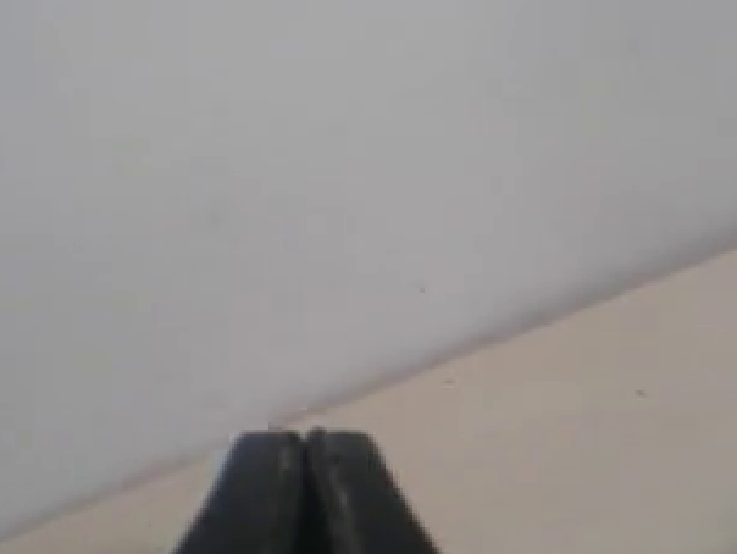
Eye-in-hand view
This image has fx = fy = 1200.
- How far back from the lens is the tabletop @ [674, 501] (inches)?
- The depth is 19.5 in.
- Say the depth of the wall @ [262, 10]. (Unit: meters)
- Estimated at 0.454 m.
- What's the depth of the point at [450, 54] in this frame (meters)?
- 0.494 m.
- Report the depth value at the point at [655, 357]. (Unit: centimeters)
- 56.2 cm, roughly.
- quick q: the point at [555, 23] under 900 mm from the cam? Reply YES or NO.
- YES.
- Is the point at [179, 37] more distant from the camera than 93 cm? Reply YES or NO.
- NO.
